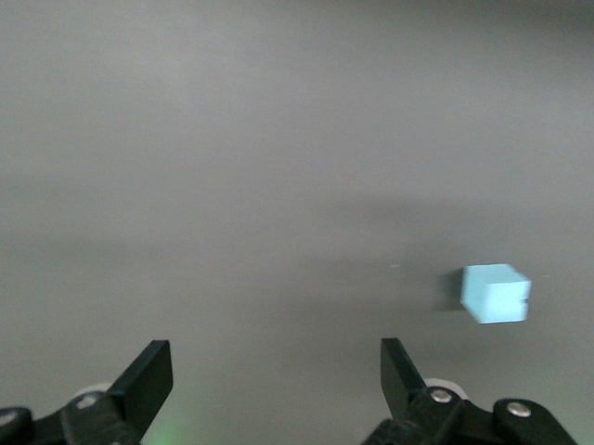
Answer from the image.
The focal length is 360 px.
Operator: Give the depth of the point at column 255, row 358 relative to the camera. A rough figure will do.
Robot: 57 cm.
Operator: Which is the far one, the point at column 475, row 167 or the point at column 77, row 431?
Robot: The point at column 475, row 167.
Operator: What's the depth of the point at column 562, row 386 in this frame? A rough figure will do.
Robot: 59 cm.
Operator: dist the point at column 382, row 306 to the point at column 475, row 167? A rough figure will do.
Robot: 24 cm.
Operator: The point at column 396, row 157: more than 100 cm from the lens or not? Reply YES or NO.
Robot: NO.
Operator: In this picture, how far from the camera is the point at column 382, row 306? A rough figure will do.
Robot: 54 cm.
